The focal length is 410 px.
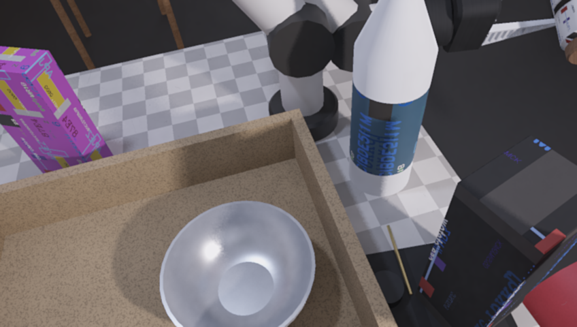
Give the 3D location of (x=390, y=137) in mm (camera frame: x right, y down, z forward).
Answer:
(105, -26, 422)

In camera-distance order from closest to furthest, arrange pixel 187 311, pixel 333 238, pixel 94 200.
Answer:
pixel 187 311 → pixel 333 238 → pixel 94 200

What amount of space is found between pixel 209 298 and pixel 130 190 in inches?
6.88

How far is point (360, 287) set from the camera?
1.180ft

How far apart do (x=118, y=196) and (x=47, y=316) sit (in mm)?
148

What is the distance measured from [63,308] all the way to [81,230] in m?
0.097

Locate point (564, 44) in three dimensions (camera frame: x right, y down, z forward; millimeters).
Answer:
(334, -144, 497)

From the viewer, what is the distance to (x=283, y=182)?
1.714ft

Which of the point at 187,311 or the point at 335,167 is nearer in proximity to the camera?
the point at 187,311

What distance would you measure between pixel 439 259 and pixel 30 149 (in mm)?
501

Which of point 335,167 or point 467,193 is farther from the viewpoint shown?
point 335,167

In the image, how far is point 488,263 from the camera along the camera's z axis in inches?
11.30

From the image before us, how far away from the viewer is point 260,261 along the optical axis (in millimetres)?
449

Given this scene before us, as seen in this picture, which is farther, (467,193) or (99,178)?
(99,178)

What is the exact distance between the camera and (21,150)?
0.606 metres

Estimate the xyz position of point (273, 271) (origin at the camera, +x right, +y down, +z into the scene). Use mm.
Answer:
(-16, 115, 440)

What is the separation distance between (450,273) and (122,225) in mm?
373

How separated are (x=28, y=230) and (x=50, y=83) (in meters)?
0.191

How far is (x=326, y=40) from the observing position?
453 mm

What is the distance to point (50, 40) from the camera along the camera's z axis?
200.2 centimetres

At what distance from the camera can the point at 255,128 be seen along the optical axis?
0.488 metres

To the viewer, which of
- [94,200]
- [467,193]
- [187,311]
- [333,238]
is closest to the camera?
[467,193]

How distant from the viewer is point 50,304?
44.2cm
